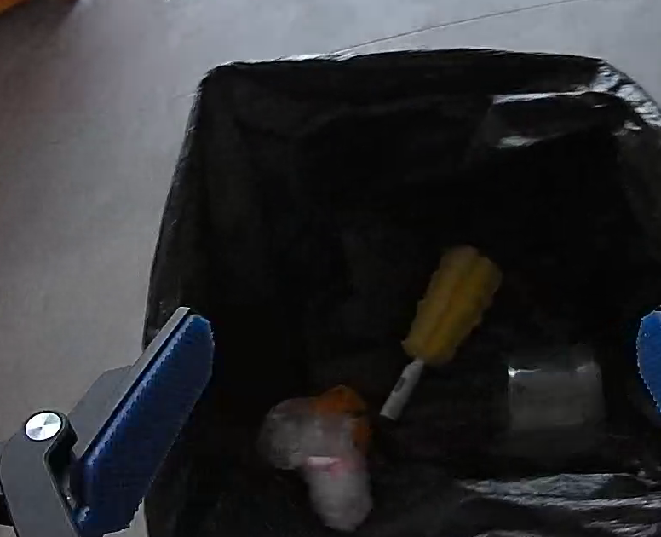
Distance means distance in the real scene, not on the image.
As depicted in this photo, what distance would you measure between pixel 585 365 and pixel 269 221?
28.7 centimetres

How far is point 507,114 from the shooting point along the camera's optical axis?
31.7 cm

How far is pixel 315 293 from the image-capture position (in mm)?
464

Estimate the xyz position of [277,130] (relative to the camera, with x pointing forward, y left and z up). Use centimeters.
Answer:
(37.6, 4.0, 9.9)

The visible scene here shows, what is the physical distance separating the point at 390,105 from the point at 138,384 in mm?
316

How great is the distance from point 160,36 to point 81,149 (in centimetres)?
20.3

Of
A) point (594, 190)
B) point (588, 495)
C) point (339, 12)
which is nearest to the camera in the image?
point (588, 495)

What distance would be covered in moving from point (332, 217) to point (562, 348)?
0.229 m

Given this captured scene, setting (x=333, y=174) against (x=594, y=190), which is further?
(x=333, y=174)

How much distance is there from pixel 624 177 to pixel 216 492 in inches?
13.16

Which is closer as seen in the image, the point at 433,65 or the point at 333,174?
the point at 433,65

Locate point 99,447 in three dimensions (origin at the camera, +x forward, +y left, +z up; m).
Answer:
(0.075, 0.037, -0.029)

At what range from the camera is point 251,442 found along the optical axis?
15.65 inches

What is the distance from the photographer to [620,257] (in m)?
0.315

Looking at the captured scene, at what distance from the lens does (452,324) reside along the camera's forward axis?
44.3cm

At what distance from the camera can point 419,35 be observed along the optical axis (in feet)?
2.072

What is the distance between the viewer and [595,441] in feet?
1.209

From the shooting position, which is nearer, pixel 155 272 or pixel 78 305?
pixel 155 272

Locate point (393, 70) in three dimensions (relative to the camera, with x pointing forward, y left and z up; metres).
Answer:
(0.347, -0.041, 0.137)

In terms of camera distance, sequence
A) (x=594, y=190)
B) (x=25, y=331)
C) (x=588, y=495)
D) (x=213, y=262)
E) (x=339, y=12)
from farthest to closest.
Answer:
(x=339, y=12) > (x=25, y=331) > (x=213, y=262) > (x=594, y=190) > (x=588, y=495)

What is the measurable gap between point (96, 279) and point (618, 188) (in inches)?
19.97

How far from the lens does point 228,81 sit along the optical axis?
35.0cm

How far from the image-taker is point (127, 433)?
82mm
